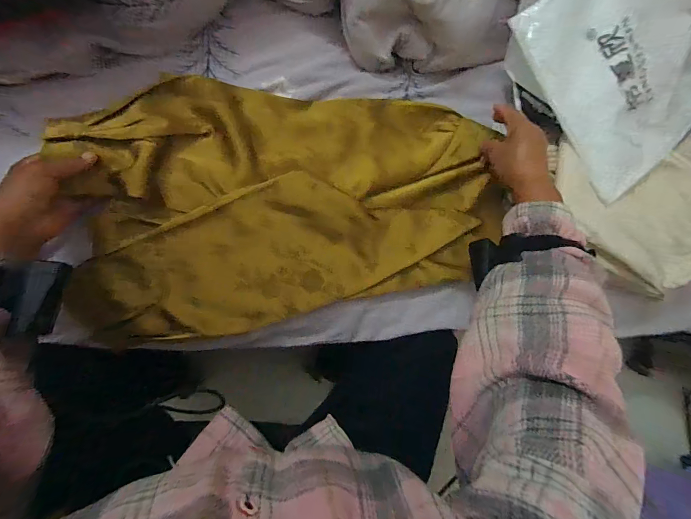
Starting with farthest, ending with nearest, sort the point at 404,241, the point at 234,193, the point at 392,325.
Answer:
1. the point at 392,325
2. the point at 404,241
3. the point at 234,193

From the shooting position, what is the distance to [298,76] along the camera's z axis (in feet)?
1.635

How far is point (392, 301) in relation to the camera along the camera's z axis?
0.543 meters

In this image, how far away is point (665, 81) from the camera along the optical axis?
545mm

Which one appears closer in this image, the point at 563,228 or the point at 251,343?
the point at 563,228

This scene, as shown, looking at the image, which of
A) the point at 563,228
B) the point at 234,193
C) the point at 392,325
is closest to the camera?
the point at 563,228

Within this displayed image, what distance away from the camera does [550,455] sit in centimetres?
25.3

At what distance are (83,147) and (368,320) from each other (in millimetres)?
442

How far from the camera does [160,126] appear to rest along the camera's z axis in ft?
1.406

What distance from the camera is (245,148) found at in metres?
0.466

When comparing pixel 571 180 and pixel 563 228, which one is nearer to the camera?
pixel 563 228

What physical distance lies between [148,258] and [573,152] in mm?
604

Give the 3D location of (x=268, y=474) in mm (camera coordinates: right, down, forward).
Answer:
(-66, 181, 300)

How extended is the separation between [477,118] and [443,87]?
7.0 cm

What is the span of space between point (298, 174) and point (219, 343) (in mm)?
273

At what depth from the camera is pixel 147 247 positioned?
0.441 metres

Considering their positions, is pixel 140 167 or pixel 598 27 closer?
pixel 140 167

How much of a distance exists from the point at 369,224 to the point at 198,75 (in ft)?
1.011

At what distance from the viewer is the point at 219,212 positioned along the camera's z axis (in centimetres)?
45.5

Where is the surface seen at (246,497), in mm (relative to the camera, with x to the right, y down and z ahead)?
(-75, 177, 266)

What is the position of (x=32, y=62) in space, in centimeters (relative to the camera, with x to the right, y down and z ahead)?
(-38.4, -24.1, 40.0)

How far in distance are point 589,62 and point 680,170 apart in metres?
0.226

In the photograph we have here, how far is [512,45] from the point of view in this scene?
19.48 inches
